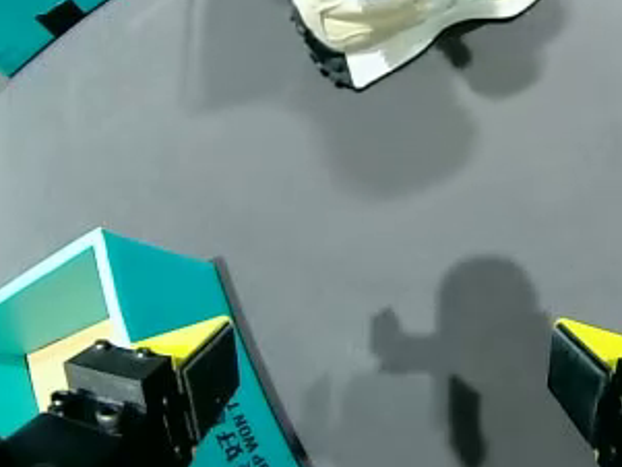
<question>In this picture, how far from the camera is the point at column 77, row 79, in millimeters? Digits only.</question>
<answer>474</answer>
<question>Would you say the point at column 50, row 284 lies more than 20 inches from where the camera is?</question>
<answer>no</answer>
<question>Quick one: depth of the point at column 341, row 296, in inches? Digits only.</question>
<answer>13.1</answer>
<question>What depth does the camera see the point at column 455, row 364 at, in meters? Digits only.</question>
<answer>0.298</answer>
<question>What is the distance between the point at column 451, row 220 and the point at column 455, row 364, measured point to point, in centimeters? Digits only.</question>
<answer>11.0</answer>
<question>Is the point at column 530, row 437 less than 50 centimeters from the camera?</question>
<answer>yes</answer>
